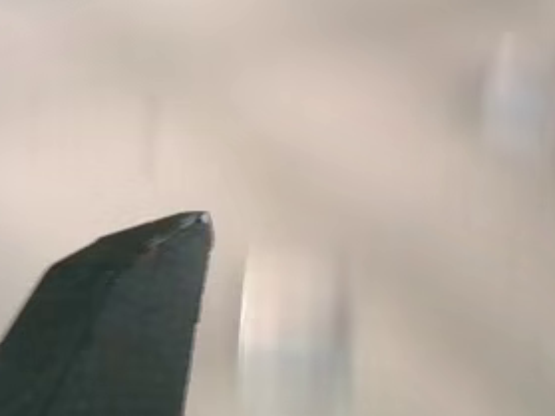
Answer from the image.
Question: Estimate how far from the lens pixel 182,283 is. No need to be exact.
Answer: The depth is 4 in.

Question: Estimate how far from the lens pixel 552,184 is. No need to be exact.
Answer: The depth is 11 in.

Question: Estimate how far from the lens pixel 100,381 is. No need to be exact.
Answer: The depth is 3 in.

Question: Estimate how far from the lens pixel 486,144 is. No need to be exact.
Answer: The depth is 12 in.

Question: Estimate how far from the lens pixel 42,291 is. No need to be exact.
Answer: The depth is 3 in.

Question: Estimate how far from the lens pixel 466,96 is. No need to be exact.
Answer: The depth is 12 in.

